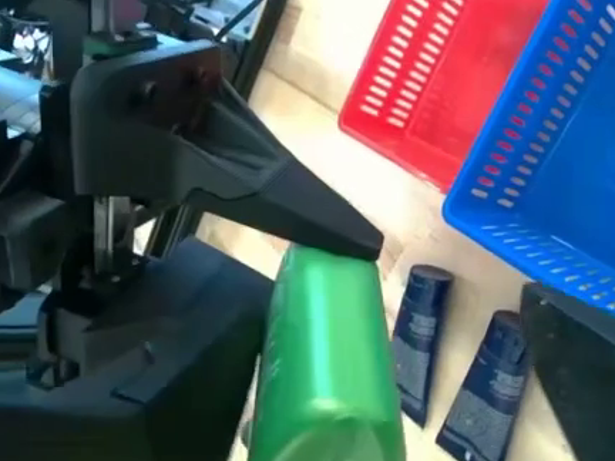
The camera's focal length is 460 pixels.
Question: Is it the point at <510, 433> or the point at <343, 201> that's farther from the camera?
Answer: point at <510, 433>

Question: Estimate how far from the lens the point at <61, 86> is. (Unit: cm) Just the number.
Answer: 12.1

Question: Under 60 cm from the camera, the point at <451, 266>? (Y/N)
Answer: Y

